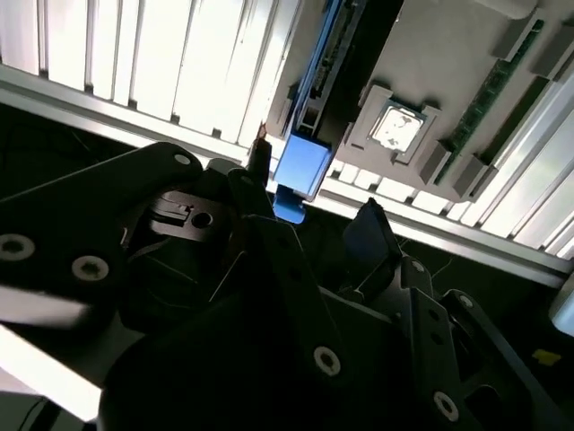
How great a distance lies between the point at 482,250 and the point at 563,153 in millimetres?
120

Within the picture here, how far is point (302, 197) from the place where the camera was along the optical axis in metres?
0.182

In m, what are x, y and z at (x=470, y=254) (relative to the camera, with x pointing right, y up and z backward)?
(0.201, -0.044, -0.384)

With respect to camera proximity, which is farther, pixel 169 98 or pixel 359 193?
pixel 359 193

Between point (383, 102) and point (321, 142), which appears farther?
point (383, 102)

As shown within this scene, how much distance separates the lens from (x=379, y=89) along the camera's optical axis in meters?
0.283

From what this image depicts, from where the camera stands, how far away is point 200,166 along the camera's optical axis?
10.7 centimetres

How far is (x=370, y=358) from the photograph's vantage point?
0.079m

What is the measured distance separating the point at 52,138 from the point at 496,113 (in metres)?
1.383

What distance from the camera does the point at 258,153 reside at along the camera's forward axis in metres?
0.140

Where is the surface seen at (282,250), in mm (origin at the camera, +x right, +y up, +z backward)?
(-1, -9, -87)

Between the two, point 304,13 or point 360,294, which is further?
point 304,13

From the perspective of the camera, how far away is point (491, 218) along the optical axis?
360mm

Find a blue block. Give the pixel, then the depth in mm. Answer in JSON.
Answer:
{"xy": [300, 165], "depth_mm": 170}

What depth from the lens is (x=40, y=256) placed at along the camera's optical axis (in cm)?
6.0

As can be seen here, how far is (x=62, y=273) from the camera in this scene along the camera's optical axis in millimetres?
59

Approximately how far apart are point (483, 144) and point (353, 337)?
294mm

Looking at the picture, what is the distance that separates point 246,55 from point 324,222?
1092mm
